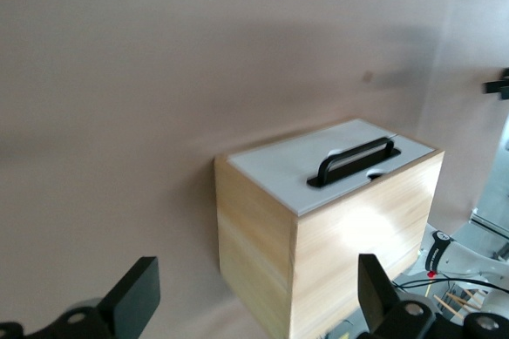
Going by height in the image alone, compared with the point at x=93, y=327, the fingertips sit higher.
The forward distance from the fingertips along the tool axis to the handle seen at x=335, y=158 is 32 centimeters.
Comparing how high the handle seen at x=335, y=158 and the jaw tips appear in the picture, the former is higher.
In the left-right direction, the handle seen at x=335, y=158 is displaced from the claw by 9 centimeters right.
